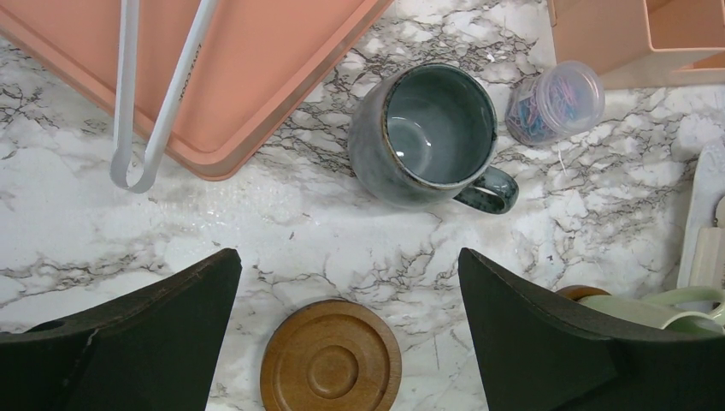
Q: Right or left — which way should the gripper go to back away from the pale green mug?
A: Left
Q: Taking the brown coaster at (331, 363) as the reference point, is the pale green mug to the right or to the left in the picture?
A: Right
